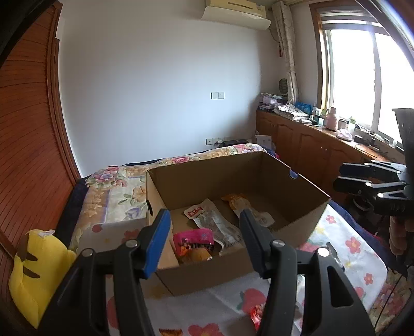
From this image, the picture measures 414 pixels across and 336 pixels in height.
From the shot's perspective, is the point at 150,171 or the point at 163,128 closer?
the point at 150,171

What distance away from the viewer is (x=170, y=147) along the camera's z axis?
6.412 feet

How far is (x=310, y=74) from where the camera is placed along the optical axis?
134.4 centimetres

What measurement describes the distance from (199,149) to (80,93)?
5.663 ft

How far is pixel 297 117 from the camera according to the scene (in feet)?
4.677

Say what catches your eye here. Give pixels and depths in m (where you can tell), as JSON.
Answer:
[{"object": "white pouch", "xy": [212, 220], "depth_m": 0.342}, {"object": "pink packet", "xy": [194, 237], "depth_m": 0.281}, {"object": "orange-topped pouch", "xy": [243, 203], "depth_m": 0.377}, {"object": "white cloth", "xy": [344, 232]}, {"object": "cluttered wooden counter", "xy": [310, 144], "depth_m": 1.319}, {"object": "bright window", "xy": [362, 77]}]

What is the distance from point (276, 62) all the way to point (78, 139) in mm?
2874

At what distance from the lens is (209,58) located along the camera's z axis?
1539 millimetres

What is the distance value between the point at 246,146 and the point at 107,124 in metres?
1.556

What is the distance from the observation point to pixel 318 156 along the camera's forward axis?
1.252 m

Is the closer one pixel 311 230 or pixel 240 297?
pixel 240 297

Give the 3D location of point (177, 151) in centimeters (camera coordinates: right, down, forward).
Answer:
(-36.0, -26.3, 201.9)

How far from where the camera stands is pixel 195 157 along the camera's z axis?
1210 millimetres

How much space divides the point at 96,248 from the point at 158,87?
173.1 cm

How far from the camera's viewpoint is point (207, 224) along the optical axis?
34.1 cm

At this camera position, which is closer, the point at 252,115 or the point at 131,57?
the point at 131,57

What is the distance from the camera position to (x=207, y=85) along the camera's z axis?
1.707 meters

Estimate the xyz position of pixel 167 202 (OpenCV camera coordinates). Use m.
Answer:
(-0.095, 0.076, 0.383)
